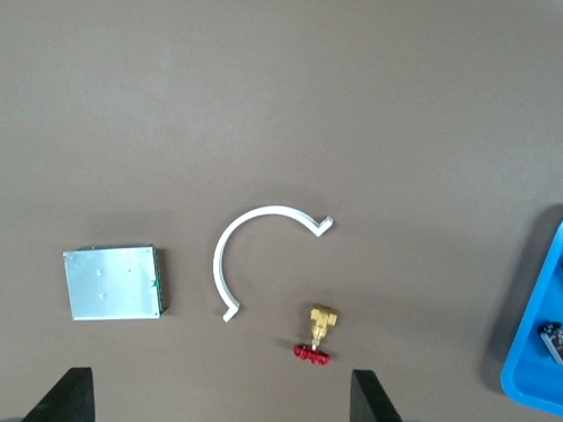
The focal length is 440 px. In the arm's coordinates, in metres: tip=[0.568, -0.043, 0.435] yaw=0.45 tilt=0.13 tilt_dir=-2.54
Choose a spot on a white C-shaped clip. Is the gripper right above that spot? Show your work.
White C-shaped clip: pixel (317, 228)
Going straight down, the gripper lands at: (282, 238)
Offset right in the image ~ 0.047 m
Offset up in the image ~ 0.017 m
Image right, in the arm's axes = (cos(yaw), sin(yaw)) = (cos(0.45), sin(0.45)) = (0.900, 0.435)
Image up, in the arm's axes = (-sin(yaw), cos(yaw)) = (-0.435, 0.900)
Move = offset right * image right + offset up * image up = 0.047 * (0.900, 0.435) + 0.017 * (-0.435, 0.900) = (0.035, 0.036) m
New position = tip + move = (0.568, -0.043) + (0.035, 0.036) = (0.603, -0.007) m
Distance to move = sqrt(0.035**2 + 0.036**2) = 0.050 m
Lined up (within 0.02 m)? 0.050 >= 0.02, so no
